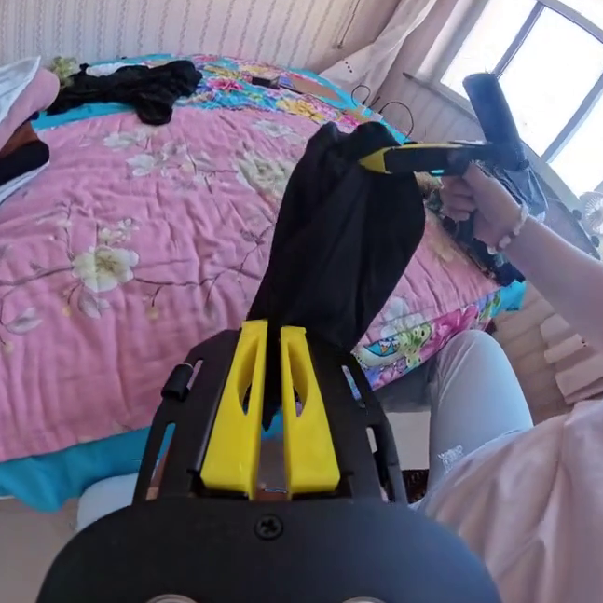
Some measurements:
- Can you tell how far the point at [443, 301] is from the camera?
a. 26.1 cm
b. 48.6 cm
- b
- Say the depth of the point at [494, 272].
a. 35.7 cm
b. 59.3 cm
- b
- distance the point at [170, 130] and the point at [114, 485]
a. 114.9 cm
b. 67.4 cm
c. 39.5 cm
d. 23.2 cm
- b
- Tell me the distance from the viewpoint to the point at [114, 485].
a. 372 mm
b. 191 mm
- b
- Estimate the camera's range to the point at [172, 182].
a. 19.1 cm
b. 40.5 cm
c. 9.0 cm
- b
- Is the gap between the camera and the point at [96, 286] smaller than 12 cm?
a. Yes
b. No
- b
